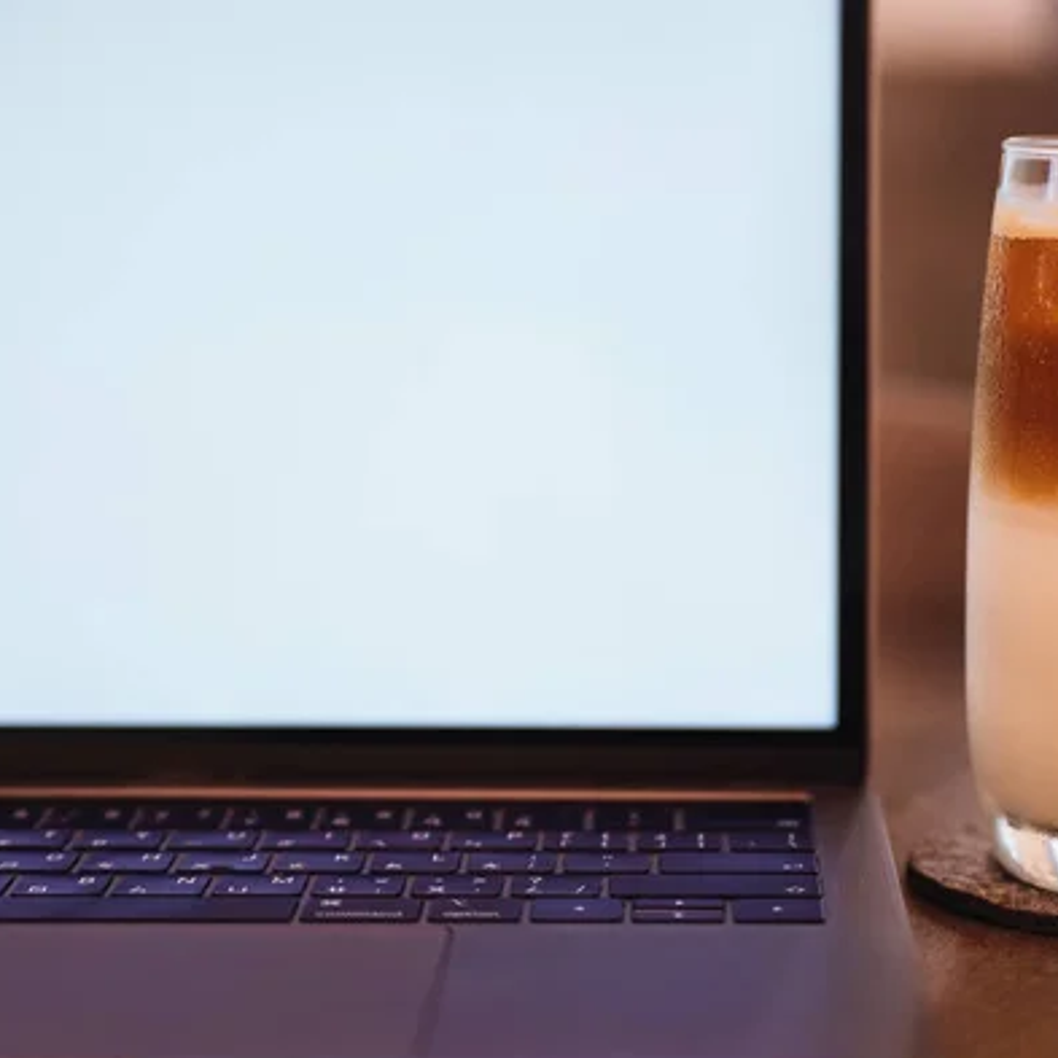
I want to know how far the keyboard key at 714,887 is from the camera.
~58 centimetres.
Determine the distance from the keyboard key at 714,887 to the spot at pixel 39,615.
~17 centimetres.
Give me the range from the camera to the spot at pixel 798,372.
~65 centimetres.
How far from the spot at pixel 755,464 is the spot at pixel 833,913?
~11 centimetres.
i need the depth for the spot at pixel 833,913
~57 centimetres.
